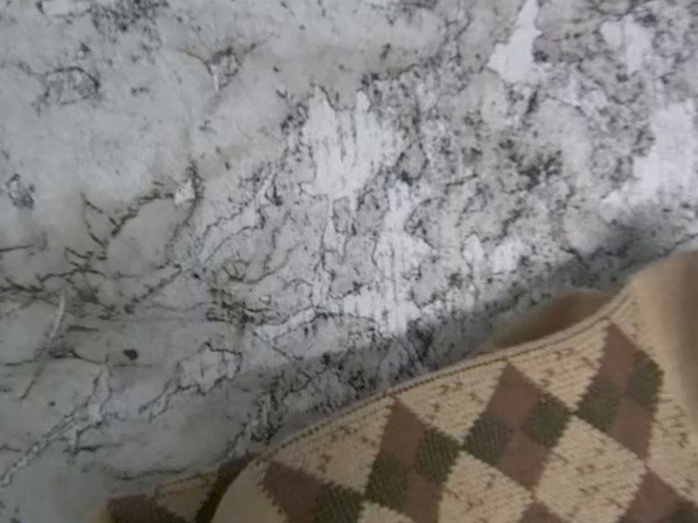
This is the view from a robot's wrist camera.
How far into the scene is the surface at 587,238, counting from the camera?
(A) 187 mm
(B) 292 mm
(C) 119 mm
A
distance camera the surface at 447,349
(A) 95 mm
(B) 53 mm
(C) 170 mm
C
please estimate depth for the surface at 59,150
(A) 148 mm
(B) 260 mm
(C) 48 mm
(D) 84 mm
A
How far off is the surface at 282,394 from whoever took this picture?
(A) 156 mm
(B) 72 mm
(C) 106 mm
A
Find the depth of the surface at 463,408.
(A) 156 mm
(B) 287 mm
A
Determine whether the surface at 306,320 is positioned at a distance of less than 200 mm from the camera.
(A) Yes
(B) No
A
Is the surface at 4,216 in excess of 90 mm from the lens?
(A) Yes
(B) No
A
